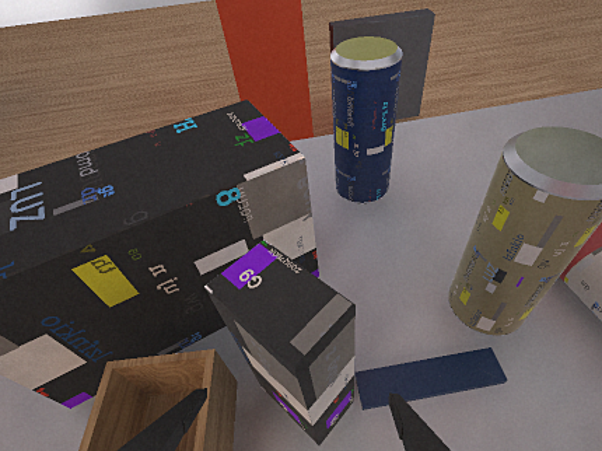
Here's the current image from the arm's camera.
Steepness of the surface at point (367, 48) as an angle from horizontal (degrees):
0
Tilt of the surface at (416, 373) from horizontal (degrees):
0
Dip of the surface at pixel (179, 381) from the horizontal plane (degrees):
90
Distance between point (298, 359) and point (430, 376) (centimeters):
14
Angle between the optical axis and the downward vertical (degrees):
44
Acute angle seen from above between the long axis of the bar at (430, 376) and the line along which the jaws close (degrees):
10
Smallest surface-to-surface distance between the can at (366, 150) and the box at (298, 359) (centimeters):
15
